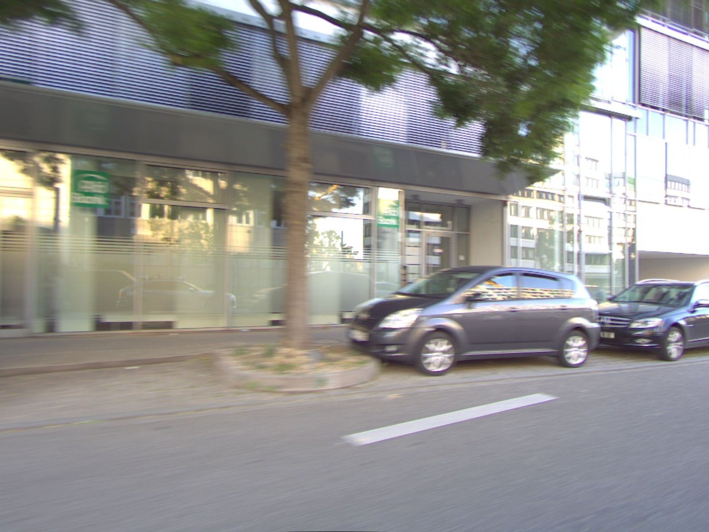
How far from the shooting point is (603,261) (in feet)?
52.6

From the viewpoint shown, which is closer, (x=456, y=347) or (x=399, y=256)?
(x=456, y=347)

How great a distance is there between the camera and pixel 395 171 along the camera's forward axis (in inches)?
426

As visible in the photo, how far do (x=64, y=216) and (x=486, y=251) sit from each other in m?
11.2

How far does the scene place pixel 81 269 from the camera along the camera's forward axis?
848 cm

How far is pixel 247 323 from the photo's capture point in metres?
10.1

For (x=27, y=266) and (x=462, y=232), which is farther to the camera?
(x=462, y=232)

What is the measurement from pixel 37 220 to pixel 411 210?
11608 mm

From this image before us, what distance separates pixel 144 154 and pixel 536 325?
26.6 feet

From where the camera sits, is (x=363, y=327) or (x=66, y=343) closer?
(x=363, y=327)

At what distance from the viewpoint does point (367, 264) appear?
1145 cm

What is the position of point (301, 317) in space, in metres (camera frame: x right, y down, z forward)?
(-0.77, 0.71, 6.23)

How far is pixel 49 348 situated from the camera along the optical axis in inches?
274

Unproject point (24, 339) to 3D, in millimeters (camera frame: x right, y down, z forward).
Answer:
(-6048, 1297, 7736)

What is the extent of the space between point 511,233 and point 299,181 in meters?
11.5

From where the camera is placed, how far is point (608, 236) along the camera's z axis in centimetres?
1506

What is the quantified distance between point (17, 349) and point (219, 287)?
384 centimetres

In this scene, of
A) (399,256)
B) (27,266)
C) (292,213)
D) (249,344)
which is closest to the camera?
(292,213)

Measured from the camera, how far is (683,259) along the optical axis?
20.1 m

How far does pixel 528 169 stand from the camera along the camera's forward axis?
21.8 feet

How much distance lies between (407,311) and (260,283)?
4.92m

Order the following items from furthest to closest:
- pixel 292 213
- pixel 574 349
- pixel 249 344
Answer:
1. pixel 574 349
2. pixel 249 344
3. pixel 292 213

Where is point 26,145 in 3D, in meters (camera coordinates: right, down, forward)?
(-6.22, -2.20, 8.04)
